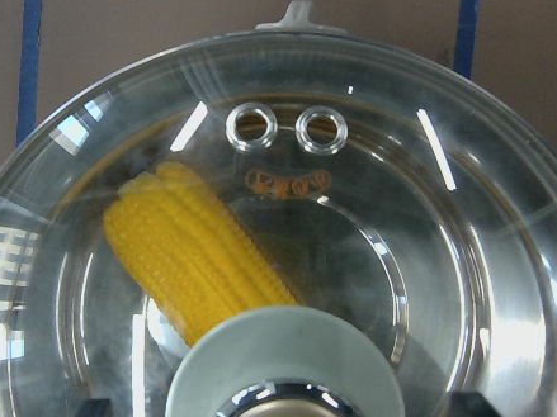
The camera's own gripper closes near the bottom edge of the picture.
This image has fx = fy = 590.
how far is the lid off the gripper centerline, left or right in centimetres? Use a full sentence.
The lateral shift required before the jaws line up with the lid is 6.7 centimeters right.
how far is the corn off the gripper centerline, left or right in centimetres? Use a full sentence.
The lateral shift required before the jaws line up with the corn is 3.7 centimeters left.
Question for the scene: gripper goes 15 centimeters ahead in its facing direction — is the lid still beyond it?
no
